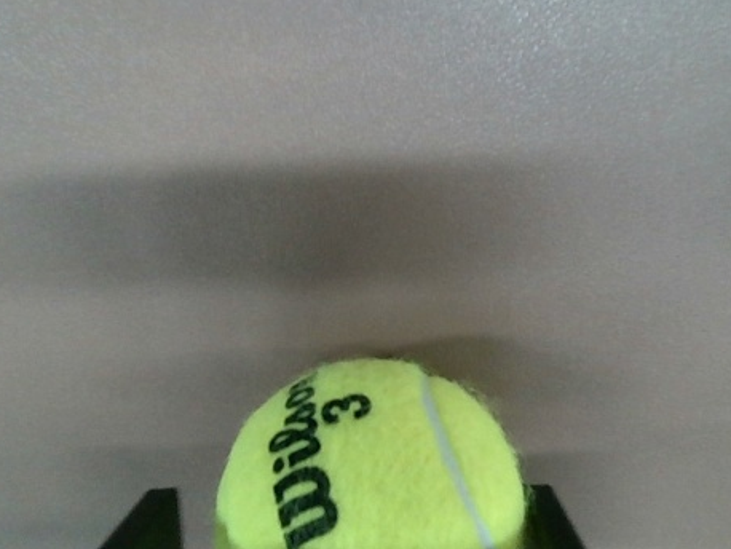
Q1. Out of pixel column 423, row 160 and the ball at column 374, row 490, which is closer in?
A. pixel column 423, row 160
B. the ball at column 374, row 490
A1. B

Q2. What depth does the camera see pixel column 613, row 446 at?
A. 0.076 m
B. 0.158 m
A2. B

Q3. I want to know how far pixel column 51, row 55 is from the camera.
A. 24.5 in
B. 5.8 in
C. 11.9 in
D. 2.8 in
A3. B

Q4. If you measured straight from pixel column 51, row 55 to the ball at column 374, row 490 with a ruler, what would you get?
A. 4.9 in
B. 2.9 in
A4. A

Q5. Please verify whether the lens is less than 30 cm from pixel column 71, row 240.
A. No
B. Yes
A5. B

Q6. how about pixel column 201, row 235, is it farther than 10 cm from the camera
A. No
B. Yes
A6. B

